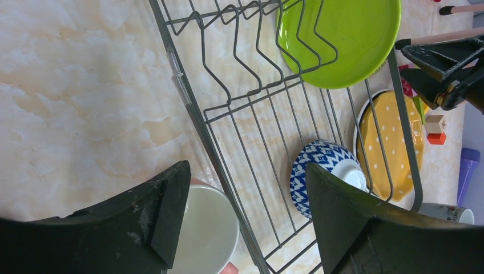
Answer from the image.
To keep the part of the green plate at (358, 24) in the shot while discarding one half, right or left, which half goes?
Left.
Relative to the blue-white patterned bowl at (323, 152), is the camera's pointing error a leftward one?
Yes.
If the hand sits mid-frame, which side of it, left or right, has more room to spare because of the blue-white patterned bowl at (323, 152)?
Left.
